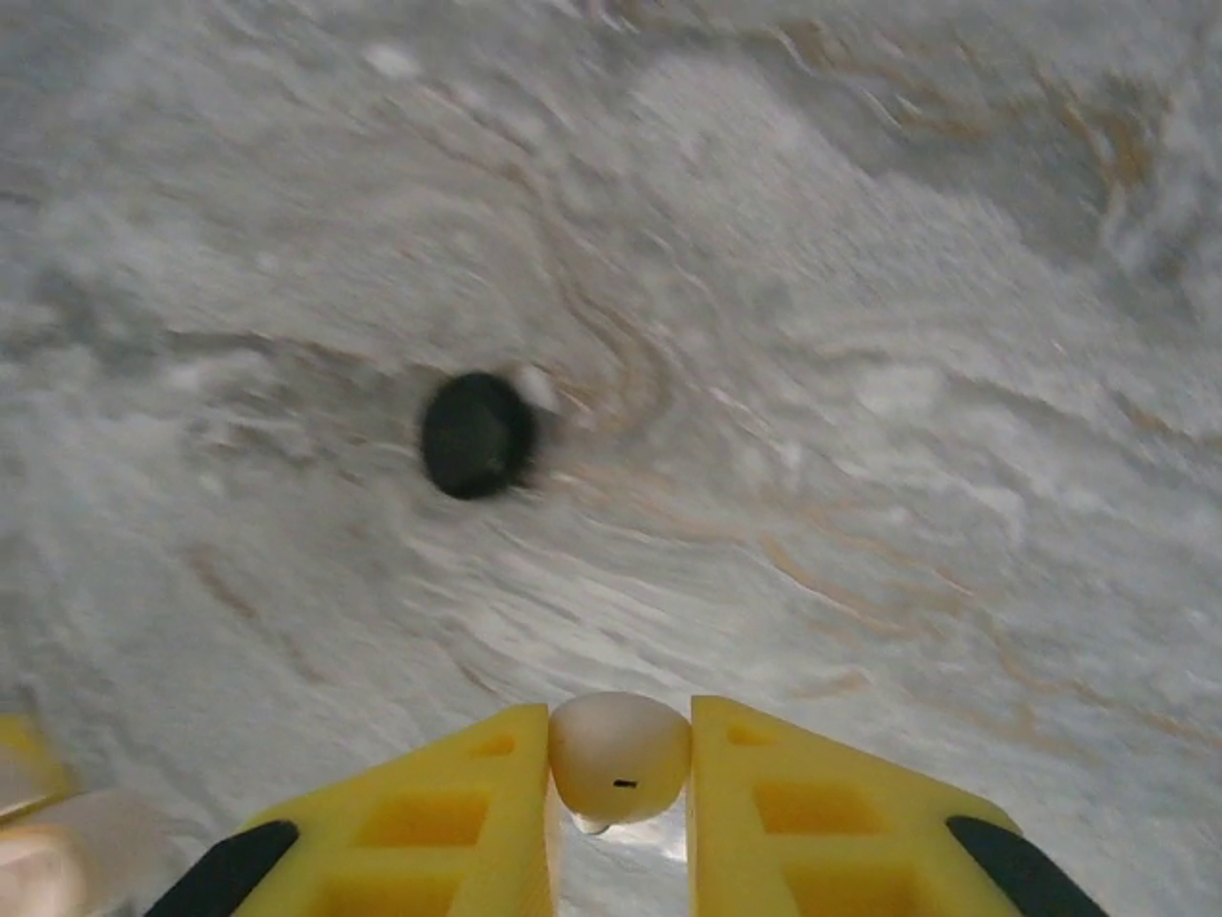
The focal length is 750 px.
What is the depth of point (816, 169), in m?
0.240
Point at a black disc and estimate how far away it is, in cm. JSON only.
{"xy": [476, 434], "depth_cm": 27.5}
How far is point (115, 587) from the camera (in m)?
0.415
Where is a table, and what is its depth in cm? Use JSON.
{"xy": [917, 383], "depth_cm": 22.1}
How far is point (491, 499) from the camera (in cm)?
29.3
